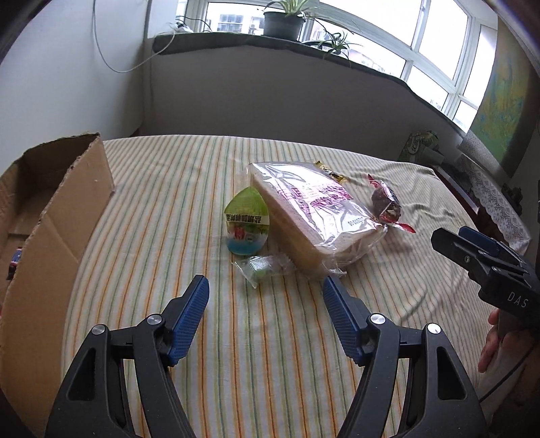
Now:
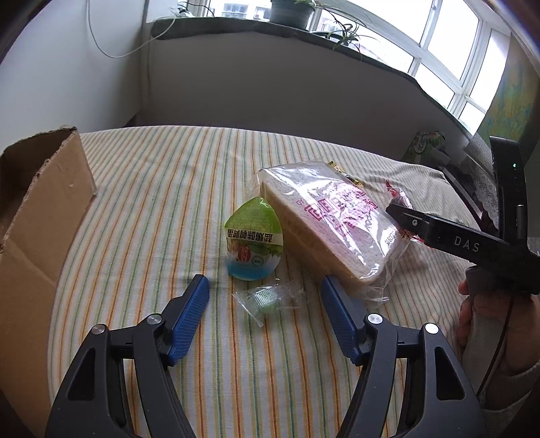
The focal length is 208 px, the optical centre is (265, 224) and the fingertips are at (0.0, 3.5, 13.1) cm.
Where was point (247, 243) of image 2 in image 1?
[241, 225]
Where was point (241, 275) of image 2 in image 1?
[238, 250]
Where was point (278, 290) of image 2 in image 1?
[269, 260]
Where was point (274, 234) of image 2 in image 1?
[262, 216]
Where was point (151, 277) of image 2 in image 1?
[164, 253]
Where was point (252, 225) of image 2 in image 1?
[245, 210]
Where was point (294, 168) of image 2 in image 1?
[280, 165]
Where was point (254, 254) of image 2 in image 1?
[247, 233]
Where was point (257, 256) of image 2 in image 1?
[250, 235]
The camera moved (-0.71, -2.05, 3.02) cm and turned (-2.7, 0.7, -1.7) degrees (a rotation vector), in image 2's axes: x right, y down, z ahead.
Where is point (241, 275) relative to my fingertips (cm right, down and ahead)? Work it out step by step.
Match in image 1: (238, 250)
Lens distortion: small
Without the rotation = (238, 250) rotated by (2.7, -0.7, 1.7) degrees = (235, 239)
Shift in y = 239 - 275 = -36 px
Pixels from centre = 239 - 224 = 15 px
Depth = (focal length · move down - pixels from centre · move ahead) / shift = (208 · (-2.05) - 15 · 3.02) / (-36) = (-426.4 - 45.3) / (-36) = -471.7 / (-36) = 13.1 cm
Right of the camera = (x - centre x) · depth / focal length = (241 - 265) · 13.1 / 208 = -1.5 cm
Down from the camera = (y - centre y) · depth / focal length = (275 - 224) · 13.1 / 208 = 3.2 cm
From the fingertips = (right, down, depth) - fingertips = (-1.5, 3.2, 13.1) - (0.0, 3.5, 13.1) = (-1.5, -0.3, 0.0) cm
Between the fingers? yes
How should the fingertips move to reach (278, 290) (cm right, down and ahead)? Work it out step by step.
Match in image 1: (269, 260)
Lens distortion: small
Without the rotation = (269, 260) rotated by (2.7, -0.7, 1.7) degrees = (266, 250)
Shift in y = 250 - 290 = -40 px
Pixels from centre = 250 - 224 = 26 px
Depth = (focal length · move down - pixels from centre · move ahead) / shift = (208 · (-2.05) - 26 · 3.02) / (-40) = (-426.4 - 78.52) / (-40) = -504.92 / (-40) = 12.6 cm
Right of the camera ≈ 0.8 cm
Down from the camera ≈ 4.2 cm
From the fingertips = (right, down, depth) - fingertips = (0.8, 4.2, 12.6) - (0.0, 3.5, 13.1) = (0.8, 0.7, -0.5) cm
Between the fingers? yes
